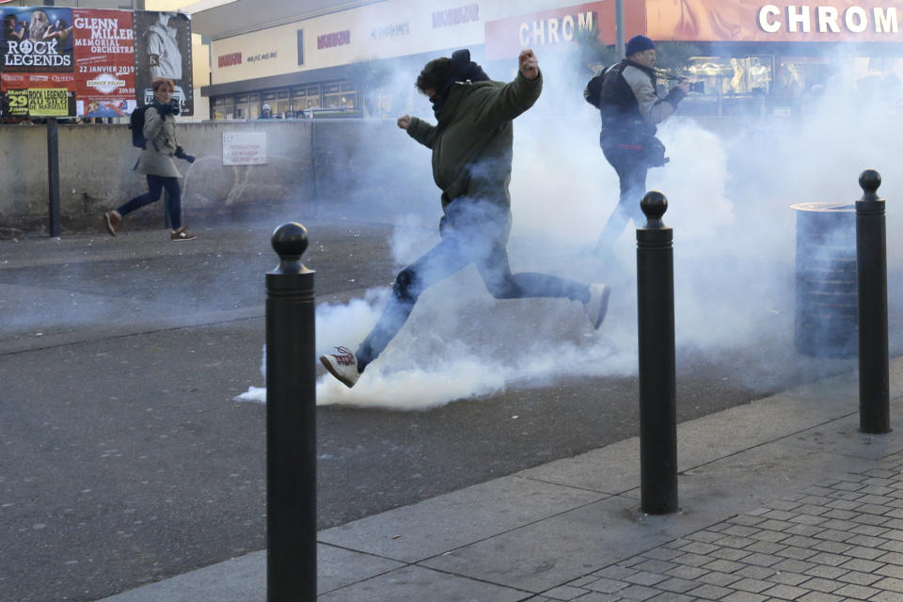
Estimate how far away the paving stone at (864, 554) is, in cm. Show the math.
Edge pixels: (841, 553), (893, 550)
Physical size ≈ 14.2 cm
Apparent size = sqrt((893 - 841)^2 + (553 - 550)^2) = 52 px
Focal length ≈ 1150 px
Depth = focal length * physical size / apparent size = 1150 * 14.2 / 52 = 314.0 cm
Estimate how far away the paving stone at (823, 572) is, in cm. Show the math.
Edge pixels: (808, 570), (849, 574)
Physical size ≈ 10.7 cm
Apparent size = sqrt((849 - 808)^2 + (574 - 570)^2) = 41 px
Depth = focal length * physical size / apparent size = 1150 * 10.7 / 41 = 300.1 cm
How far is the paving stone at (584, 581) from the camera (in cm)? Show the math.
Edge pixels: (569, 584), (599, 577)
Physical size ≈ 8.1 cm
Apparent size = sqrt((599 - 569)^2 + (584 - 577)^2) = 31 px
Depth = focal length * physical size / apparent size = 1150 * 8.1 / 31 = 300.5 cm
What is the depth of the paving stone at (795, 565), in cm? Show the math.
Edge pixels: (774, 564), (810, 568)
Physical size ≈ 9.7 cm
Apparent size = sqrt((810 - 774)^2 + (568 - 564)^2) = 36 px
Depth = focal length * physical size / apparent size = 1150 * 9.7 / 36 = 309.9 cm
